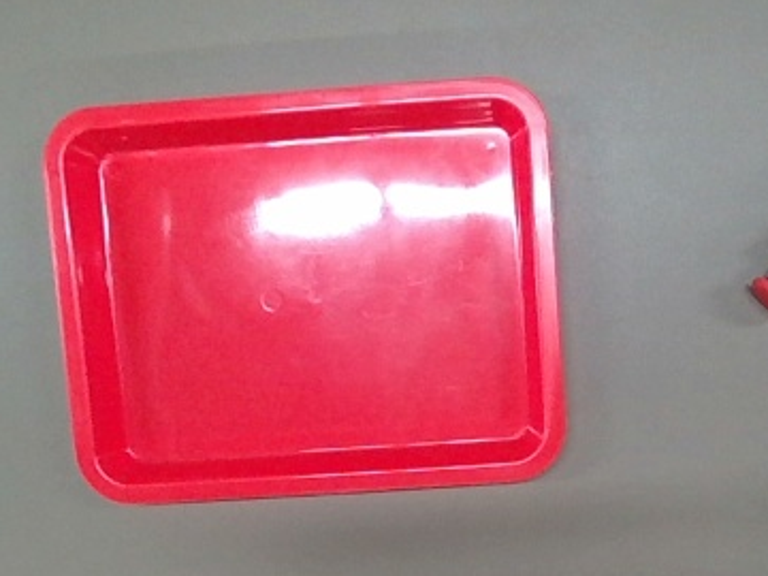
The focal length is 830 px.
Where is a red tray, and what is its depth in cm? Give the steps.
Pixel: (308, 280)
Edge pixels: (61, 307), (553, 276)
Apparent span = sqrt((553 - 61)^2 + (307 - 276)^2) = 493 px
Physical span: about 32.8 cm
Distance = focal length * physical span / apparent span = 830 * 32.8 / 493 = 55.2 cm
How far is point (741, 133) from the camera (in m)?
0.56
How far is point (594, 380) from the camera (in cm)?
57.6
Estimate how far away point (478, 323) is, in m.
0.57
